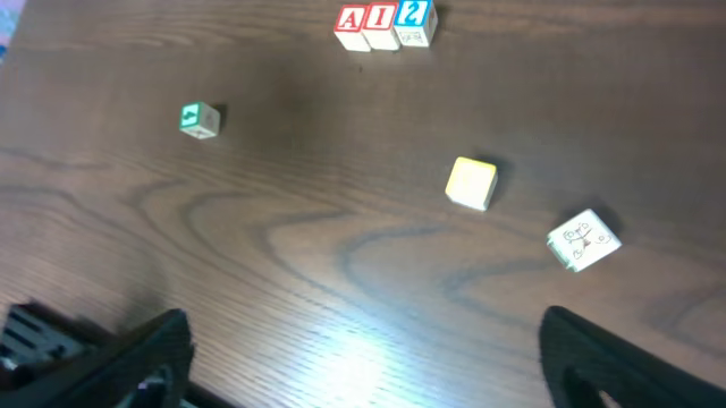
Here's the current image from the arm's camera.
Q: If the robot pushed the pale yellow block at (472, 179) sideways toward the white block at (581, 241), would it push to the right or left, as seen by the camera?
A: Right
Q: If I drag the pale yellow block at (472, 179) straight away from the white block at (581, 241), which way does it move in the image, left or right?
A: Left
